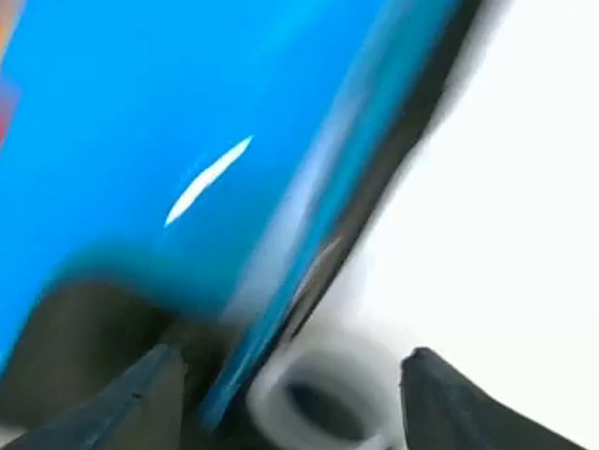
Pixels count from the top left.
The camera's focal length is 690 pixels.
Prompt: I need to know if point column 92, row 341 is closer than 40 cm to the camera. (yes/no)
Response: Yes.

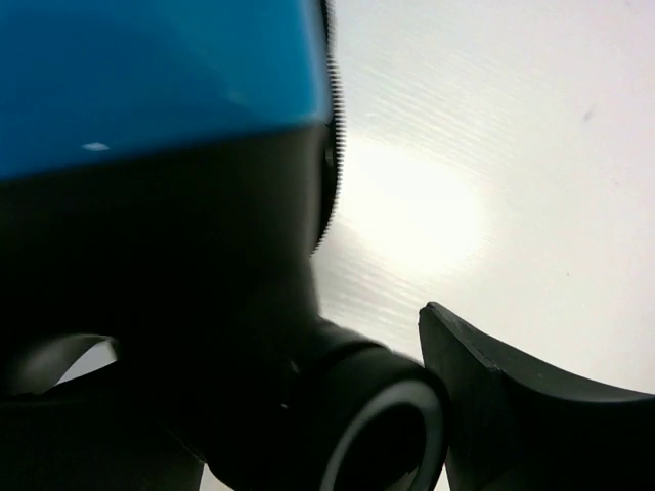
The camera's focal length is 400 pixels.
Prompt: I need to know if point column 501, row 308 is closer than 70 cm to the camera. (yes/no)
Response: Yes.

